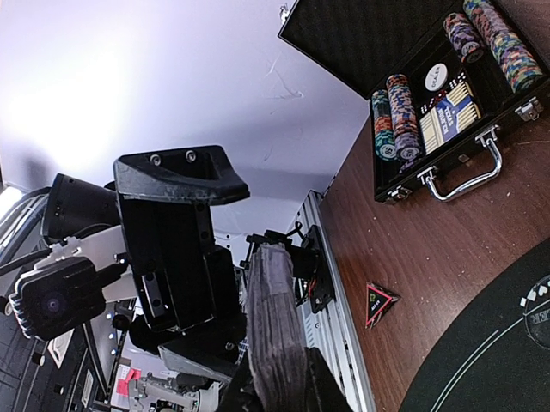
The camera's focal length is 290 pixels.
Camera-to-spot at x=146, y=52 range?
about 511 millimetres

Does the spot at x=288, y=295 appear closer to the camera than the spot at x=138, y=216 in this picture? Answer yes or no.
yes

At what distance from the camera does the spot at x=314, y=336 appear?
about 499 millimetres

i need the depth for the spot at x=513, y=285
about 196 millimetres

Estimate depth: the spot at x=514, y=214.
about 216 millimetres

